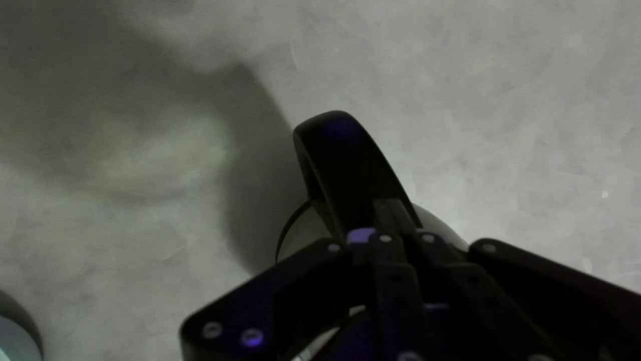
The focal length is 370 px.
**Question:** Please identify which of the surface at (107, 106) and the surface at (520, 262) is nearest the camera. Return JSON.
**Answer:** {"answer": "surface at (520, 262)"}

**Question:** Distance between the surface at (570, 104) and the surface at (398, 34) please
Report lengths in meters. Return JSON.
**Answer:** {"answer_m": 0.215}

**Question:** Calculate the distance from the surface at (520, 262) to the surface at (107, 106). Report lengths in meters. Return JSON.
**Answer:** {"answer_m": 0.390}

**Question:** What's the range from the camera to the surface at (526, 135)? Report lengths in meters. Return JSON.
**Answer:** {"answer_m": 0.418}

**Question:** Give the depth of the surface at (60, 285) relative to the camera. Report lengths in meters. Return JSON.
**Answer:** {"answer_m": 0.380}

